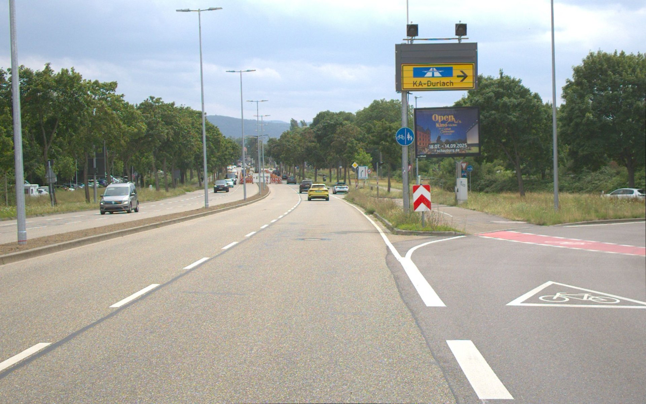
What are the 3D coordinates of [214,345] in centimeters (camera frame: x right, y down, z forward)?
(-99, 136, 1070)

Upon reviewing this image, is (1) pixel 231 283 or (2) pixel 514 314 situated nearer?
(2) pixel 514 314

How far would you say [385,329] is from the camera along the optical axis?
11936 mm

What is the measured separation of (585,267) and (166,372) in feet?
43.6

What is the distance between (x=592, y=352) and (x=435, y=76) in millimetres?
26765

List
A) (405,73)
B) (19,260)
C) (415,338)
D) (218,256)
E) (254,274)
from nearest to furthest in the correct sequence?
(415,338) < (254,274) < (19,260) < (218,256) < (405,73)

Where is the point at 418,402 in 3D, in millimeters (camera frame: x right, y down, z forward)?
(673, 1402, 7970)

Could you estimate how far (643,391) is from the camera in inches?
335

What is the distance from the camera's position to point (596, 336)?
11428mm

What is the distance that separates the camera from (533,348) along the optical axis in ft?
35.0

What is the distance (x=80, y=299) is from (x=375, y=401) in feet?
25.0

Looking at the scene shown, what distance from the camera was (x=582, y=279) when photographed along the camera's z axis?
1851 cm

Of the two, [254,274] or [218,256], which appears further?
[218,256]

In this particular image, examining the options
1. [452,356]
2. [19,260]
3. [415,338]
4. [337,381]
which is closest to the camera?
[337,381]

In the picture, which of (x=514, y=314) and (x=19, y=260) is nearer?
(x=514, y=314)

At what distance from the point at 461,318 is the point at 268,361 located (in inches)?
144

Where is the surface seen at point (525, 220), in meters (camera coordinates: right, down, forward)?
(7.39, 0.80, 41.66)

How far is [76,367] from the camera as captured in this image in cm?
934

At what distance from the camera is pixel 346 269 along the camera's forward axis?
19.5m

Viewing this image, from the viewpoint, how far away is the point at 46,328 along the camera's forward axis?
1179 centimetres

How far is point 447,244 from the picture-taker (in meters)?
27.7

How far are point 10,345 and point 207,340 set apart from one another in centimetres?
181

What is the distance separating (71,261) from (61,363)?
1222 centimetres
